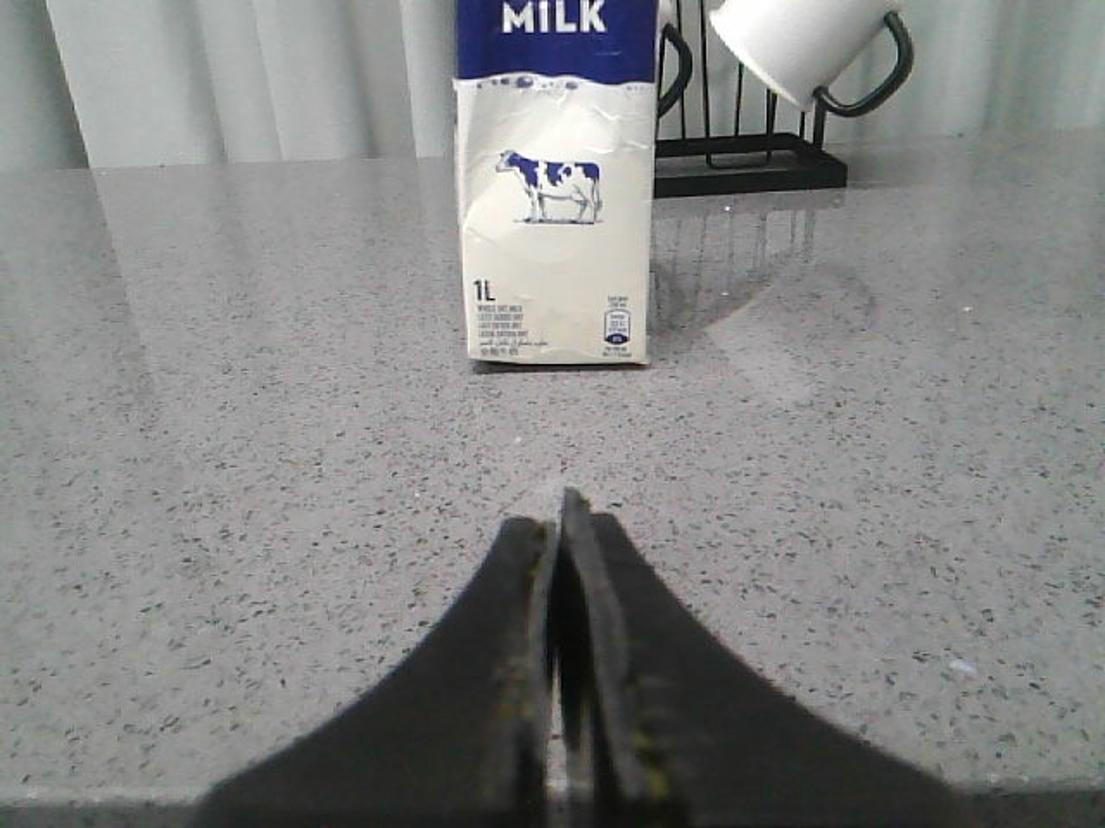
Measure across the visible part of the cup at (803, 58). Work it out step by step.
Real size ≈ 10.4 cm
Edge pixels: (739, 58), (912, 58)
Size in pixels = 912 - 739 = 173 px
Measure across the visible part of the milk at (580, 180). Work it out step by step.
Real size ≈ 7.1 cm
Edge pixels: (458, 179), (652, 182)
Size in pixels = √((652 - 458)² + (182 - 179)²) = 194 px
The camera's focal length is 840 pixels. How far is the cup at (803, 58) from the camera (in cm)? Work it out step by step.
Distance from the camera = focal length × real size / size in pixels = 840 × 10.4 / 173 = 50.5 cm
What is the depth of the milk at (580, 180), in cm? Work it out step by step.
Distance from the camera = focal length × real size / size in pixels = 840 × 7.1 / 194 = 30.7 cm
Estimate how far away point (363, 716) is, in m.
0.07
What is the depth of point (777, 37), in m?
0.52
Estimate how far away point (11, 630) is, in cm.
22.2
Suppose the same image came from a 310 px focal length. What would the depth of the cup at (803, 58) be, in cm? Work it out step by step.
Distance from the camera = focal length × real size / size in pixels = 310 × 10.4 / 173 = 18.6 cm
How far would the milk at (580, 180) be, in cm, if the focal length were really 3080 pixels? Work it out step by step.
Distance from the camera = focal length × real size / size in pixels = 3080 × 7.1 / 194 = 112.7 cm
